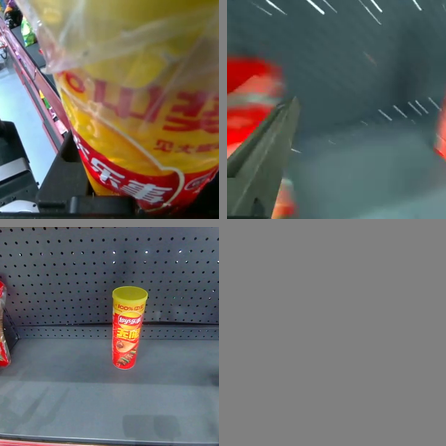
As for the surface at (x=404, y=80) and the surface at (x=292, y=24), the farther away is the surface at (x=404, y=80).
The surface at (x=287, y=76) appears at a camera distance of 393 millimetres.
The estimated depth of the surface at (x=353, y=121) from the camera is 486 millimetres.
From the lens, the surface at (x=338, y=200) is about 391 millimetres away.
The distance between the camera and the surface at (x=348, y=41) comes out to 393 millimetres.
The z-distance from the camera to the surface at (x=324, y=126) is 468 millimetres.
